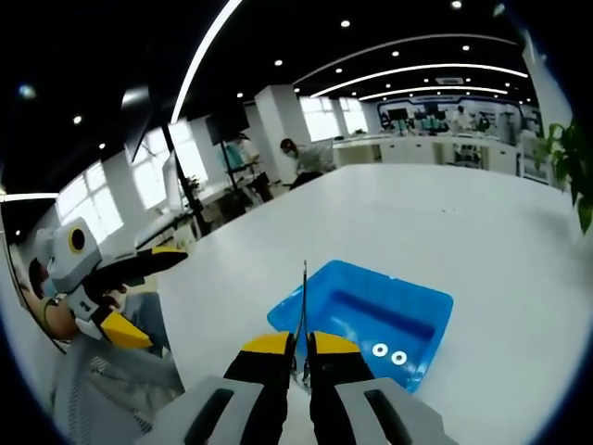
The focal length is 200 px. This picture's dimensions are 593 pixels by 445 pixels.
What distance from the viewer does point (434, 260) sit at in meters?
0.263

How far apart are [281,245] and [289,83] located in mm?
4506

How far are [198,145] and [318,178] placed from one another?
3.819 meters

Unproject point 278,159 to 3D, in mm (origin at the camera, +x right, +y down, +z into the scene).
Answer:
(-453, -1726, 4081)

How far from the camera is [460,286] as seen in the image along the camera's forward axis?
0.199 meters

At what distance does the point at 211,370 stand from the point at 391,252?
339 mm

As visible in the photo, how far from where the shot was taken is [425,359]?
108mm

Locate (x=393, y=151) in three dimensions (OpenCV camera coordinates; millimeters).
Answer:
(1292, -1182, 2271)

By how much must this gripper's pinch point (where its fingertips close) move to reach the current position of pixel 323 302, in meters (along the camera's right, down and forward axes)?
(0.029, 0.025, 0.127)

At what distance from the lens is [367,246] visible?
35.7 centimetres

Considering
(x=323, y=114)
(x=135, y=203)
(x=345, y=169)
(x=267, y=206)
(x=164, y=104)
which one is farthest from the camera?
(x=323, y=114)

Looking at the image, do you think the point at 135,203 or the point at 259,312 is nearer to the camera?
the point at 259,312

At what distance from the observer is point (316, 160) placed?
2.157m

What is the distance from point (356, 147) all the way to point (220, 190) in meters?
2.442

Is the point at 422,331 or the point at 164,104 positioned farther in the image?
the point at 164,104

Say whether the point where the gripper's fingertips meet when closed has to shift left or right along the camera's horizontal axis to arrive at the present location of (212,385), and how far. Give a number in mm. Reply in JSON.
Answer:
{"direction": "left", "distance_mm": 33}

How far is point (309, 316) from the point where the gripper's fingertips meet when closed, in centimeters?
11.8

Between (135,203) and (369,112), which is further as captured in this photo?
(369,112)

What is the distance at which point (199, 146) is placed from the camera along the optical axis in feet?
11.633

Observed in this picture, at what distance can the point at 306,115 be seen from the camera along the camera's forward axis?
180.92 inches

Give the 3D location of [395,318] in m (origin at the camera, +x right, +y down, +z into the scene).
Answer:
(0.115, 0.096, 0.199)

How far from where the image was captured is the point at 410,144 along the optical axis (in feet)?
6.683

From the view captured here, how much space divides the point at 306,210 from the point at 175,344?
1.662 ft

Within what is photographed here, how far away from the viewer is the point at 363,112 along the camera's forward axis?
18.109 feet

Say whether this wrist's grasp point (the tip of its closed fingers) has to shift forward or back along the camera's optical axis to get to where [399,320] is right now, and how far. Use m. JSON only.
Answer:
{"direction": "forward", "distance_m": 0.069}

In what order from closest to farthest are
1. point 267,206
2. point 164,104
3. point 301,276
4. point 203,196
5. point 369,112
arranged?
1. point 301,276
2. point 267,206
3. point 203,196
4. point 164,104
5. point 369,112

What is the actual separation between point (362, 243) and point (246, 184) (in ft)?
6.416
